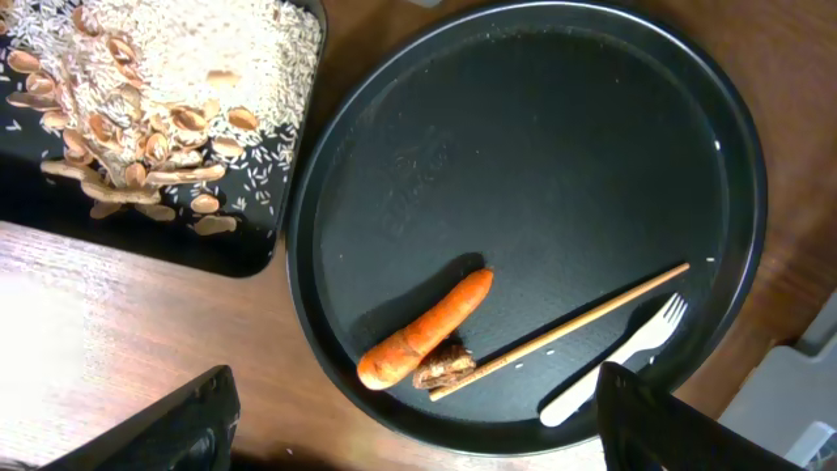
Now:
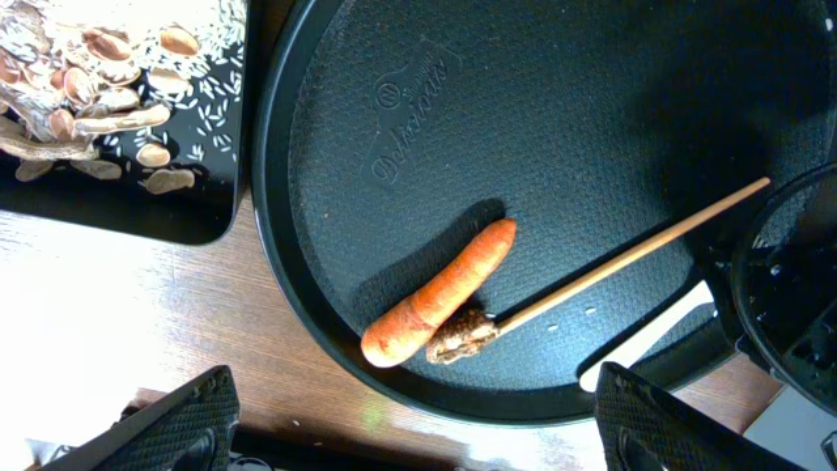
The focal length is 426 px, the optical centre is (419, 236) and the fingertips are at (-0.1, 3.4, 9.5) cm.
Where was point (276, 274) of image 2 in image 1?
[295, 302]
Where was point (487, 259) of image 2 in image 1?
[468, 300]
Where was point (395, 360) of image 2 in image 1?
[386, 383]
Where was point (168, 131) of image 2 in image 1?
[219, 185]
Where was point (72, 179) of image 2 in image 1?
[133, 220]
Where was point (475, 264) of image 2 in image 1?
[459, 303]
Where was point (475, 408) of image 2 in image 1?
[450, 438]
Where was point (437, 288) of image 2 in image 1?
[426, 321]
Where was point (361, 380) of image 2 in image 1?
[354, 404]
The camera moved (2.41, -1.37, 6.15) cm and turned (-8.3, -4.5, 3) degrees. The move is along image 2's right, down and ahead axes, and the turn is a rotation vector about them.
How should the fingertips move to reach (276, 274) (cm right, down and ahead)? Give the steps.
Match in image 1: (295, 302)
Lens distortion: small
With the camera's turn undone = (295, 302) rotated by (8.3, 4.5, -3) degrees = (334, 244)
Parallax in x = 334 - 276 = 58 px
Pixels from centre = 334 - 419 = -85 px
Depth = (focal length * move right - pixels from centre * move ahead) / parallax = (426 * 2.41 - (-85) * 6.15) / 58 = (1026.66 - (-522.75)) / 58 = 1549.41 / 58 = 26.7 cm
Right of the camera = (x - centre x) * depth / focal length = (276 - 419) * 26.7 / 426 = -9.0 cm
Down from the camera = (y - centre y) * depth / focal length = (274 - 236) * 26.7 / 426 = 2.4 cm
From the fingertips = (right, down, depth) - fingertips = (-9.0, 2.4, 26.7) - (-0.1, 3.4, 9.5) = (-8.9, -1.0, 17.2) cm
Between the fingers? no
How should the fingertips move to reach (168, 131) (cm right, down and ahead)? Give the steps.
Match in image 1: (219, 185)
Lens distortion: small
With the camera's turn undone = (219, 185) rotated by (8.3, 4.5, -3) degrees = (250, 133)
Parallax in x = 250 - 168 = 82 px
Pixels from centre = 250 - 419 = -169 px
Depth = (focal length * move right - pixels from centre * move ahead) / parallax = (426 * 2.41 - (-169) * 6.15) / 82 = (1026.66 - (-1039.35)) / 82 = 2066.01 / 82 = 25.2 cm
Right of the camera ≈ -15.0 cm
Down from the camera ≈ -6.3 cm
From the fingertips = (right, down, depth) - fingertips = (-15.0, -6.3, 25.2) - (-0.1, 3.4, 9.5) = (-14.9, -9.7, 15.7) cm
Between the fingers? no
